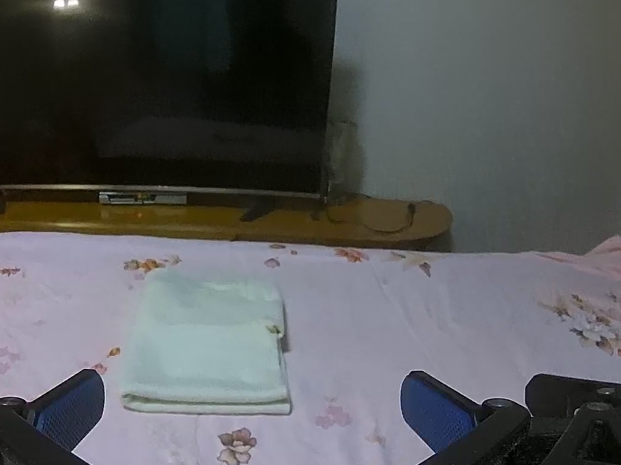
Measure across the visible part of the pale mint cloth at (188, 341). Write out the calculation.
Physical size: about 21.0 cm
Endpoints: (127, 338), (281, 346)
Size in pixels = sqrt((281 - 127)^2 + (346 - 338)^2) = 154 px
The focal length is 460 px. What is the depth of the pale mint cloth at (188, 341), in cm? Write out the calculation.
Depth = focal length * physical size / size in pixels = 460 * 21.0 / 154 = 62.7 cm
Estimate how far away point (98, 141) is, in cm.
125.5
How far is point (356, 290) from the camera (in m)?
0.779
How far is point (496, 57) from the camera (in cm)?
139.8
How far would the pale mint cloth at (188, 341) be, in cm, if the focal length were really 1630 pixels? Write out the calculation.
Depth = focal length * physical size / size in pixels = 1630 * 21.0 / 154 = 222.3 cm
